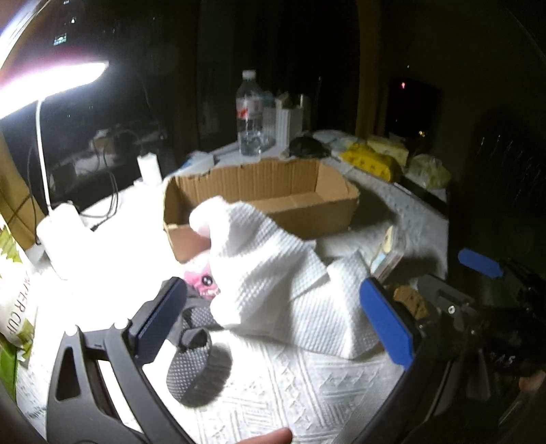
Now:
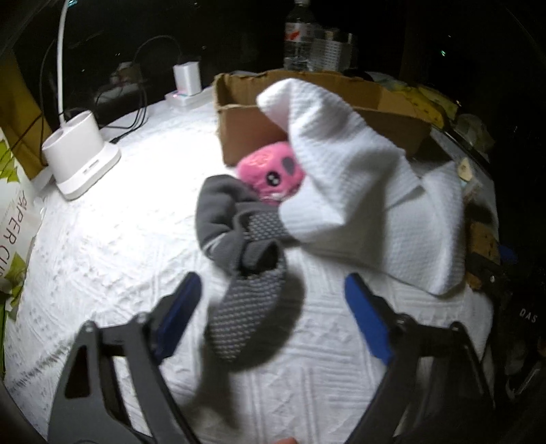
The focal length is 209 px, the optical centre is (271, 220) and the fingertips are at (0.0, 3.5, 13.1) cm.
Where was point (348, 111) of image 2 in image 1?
[260, 221]
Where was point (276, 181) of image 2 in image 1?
[209, 282]
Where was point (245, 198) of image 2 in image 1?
[189, 295]
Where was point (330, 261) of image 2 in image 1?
[251, 339]
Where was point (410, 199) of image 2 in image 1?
[315, 287]
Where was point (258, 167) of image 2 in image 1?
[196, 273]
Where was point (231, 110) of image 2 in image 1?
[172, 230]
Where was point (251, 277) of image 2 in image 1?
[188, 351]
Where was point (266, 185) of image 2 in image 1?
[202, 286]
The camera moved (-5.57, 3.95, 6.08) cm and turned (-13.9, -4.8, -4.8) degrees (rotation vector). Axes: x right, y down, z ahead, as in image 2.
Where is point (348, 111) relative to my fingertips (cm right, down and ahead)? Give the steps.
Match in image 1: (260, 221)
Lens distortion: too large to triangulate
Depth by eye ≈ 14.8 cm
Right of the camera ≈ 6.4 cm
Down from the camera ≈ -9.0 cm
Offset = (right, down, depth) - fingertips = (6.4, -9.0, 14.8) - (0.0, 3.5, 13.1) = (6.4, -12.5, 1.7) cm
Between the fingers? no
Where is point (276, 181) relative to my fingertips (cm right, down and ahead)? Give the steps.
Match in image 1: (209, 282)
Lens distortion: too large to triangulate
Depth by eye ≈ 16.6 cm
Right of the camera = (x - centre x) × depth / focal length = (276 - 271) × 16.6 / 209 = 0.4 cm
Down from the camera = (y - centre y) × depth / focal length = (181 - 220) × 16.6 / 209 = -3.1 cm
Offset = (right, down, depth) - fingertips = (0.4, -3.1, 16.6) - (0.0, 3.5, 13.1) = (0.4, -6.6, 3.5) cm
Between the fingers? no
